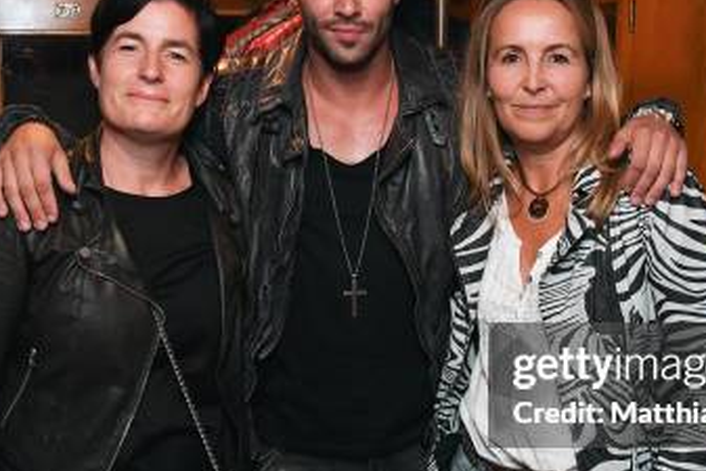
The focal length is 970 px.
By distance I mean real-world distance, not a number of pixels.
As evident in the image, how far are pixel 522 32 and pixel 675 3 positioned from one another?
0.83m

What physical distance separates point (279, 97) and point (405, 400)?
0.63 m

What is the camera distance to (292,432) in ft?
6.18

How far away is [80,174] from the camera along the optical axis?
1.55 meters

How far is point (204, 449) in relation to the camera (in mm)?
1612

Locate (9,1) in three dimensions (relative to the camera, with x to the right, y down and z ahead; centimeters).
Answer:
(-141, -96, 402)

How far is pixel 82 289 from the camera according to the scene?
1.51m

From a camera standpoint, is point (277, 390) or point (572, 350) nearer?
point (572, 350)

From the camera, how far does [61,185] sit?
59.7 inches

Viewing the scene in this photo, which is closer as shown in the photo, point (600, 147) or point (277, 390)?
point (600, 147)

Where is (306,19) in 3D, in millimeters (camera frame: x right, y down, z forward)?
(-87, -408, 1842)

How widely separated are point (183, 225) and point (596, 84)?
28.2 inches

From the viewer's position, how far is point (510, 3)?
1.58 metres

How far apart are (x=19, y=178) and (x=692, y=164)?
146cm

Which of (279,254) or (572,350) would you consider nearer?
(572,350)

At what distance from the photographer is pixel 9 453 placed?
61.4 inches

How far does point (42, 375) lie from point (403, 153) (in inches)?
29.7

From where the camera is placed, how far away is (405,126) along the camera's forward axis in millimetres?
1859

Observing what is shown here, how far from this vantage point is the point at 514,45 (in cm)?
155

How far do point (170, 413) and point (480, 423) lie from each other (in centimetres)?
51

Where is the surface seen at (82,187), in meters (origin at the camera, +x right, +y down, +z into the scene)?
(-0.43, -0.08, 1.54)
